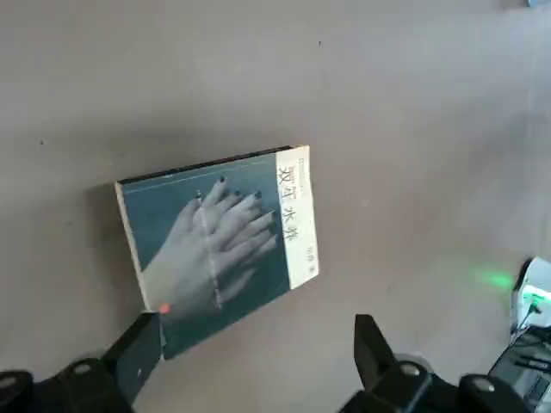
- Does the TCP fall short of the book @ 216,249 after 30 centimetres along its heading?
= No
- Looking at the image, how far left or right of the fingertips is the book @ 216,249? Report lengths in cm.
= 5.3 left
